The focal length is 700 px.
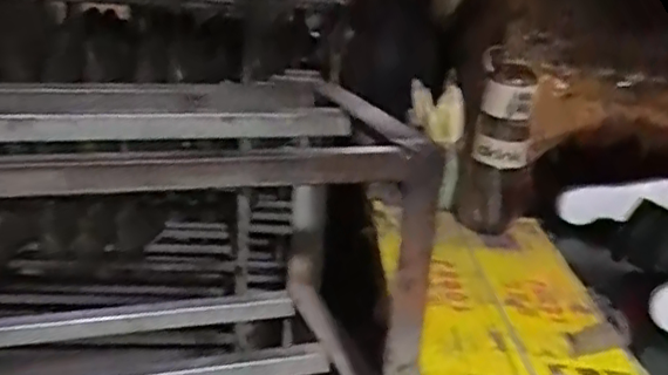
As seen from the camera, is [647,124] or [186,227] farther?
[186,227]

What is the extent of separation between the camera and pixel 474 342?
26.90 inches

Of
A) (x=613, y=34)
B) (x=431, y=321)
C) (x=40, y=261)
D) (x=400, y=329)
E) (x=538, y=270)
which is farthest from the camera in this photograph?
(x=40, y=261)

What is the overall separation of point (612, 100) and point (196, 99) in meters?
0.609

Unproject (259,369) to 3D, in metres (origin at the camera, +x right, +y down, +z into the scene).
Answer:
(-0.064, 0.157, 0.602)

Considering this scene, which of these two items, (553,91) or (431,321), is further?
(553,91)

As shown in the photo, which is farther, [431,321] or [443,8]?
[443,8]

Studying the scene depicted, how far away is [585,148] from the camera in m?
1.004

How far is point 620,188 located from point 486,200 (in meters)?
0.247

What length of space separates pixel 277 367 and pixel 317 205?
167mm

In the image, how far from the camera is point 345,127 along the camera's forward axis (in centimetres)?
58.6

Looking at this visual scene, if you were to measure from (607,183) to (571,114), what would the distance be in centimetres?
14.6

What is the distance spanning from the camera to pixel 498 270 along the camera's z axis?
33.50 inches

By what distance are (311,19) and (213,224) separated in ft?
3.821

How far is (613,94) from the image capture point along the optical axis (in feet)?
3.166

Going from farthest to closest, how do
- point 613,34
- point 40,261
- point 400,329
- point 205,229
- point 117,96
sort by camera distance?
point 205,229 > point 40,261 > point 613,34 > point 117,96 > point 400,329

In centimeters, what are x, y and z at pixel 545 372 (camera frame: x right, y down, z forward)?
(19.4, 16.9, 64.2)

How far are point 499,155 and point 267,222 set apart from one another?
46.81 inches

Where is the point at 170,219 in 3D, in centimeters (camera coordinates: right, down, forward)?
(-42.0, 8.3, 179.6)

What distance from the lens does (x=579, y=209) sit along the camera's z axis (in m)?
1.069

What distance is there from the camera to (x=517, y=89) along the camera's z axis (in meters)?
0.877

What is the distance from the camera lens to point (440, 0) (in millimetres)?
1001

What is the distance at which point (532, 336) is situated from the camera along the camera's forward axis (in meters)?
0.708
